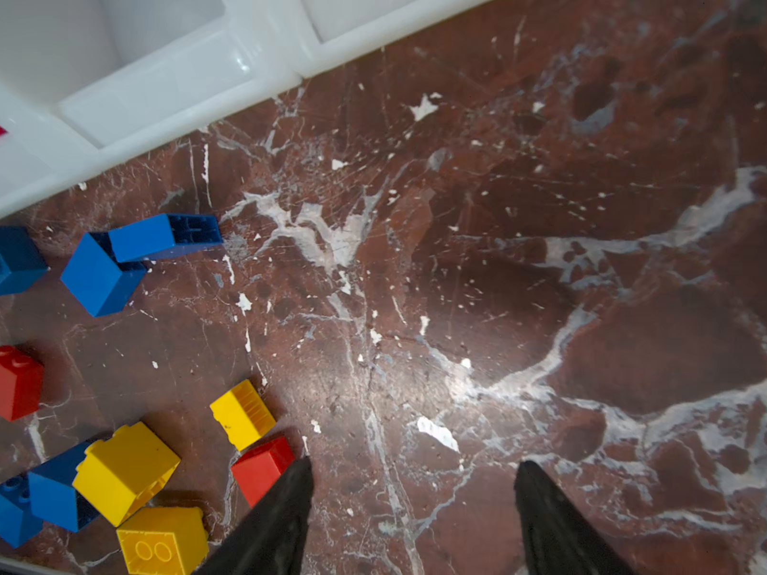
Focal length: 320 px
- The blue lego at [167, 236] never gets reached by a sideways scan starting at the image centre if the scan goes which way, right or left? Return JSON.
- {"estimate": "right"}
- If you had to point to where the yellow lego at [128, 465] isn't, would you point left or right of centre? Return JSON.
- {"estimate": "right"}
